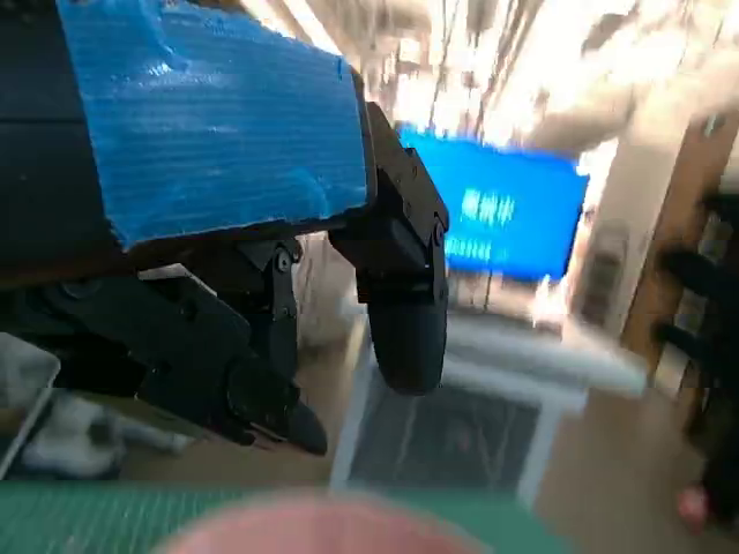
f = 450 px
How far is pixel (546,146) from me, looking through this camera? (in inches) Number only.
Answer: 149.5
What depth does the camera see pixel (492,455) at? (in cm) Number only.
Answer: 122.4
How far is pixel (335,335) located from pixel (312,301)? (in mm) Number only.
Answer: 371
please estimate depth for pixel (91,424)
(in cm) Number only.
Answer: 124.4
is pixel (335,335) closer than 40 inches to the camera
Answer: No.
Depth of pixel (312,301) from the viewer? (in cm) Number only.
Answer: 229.5
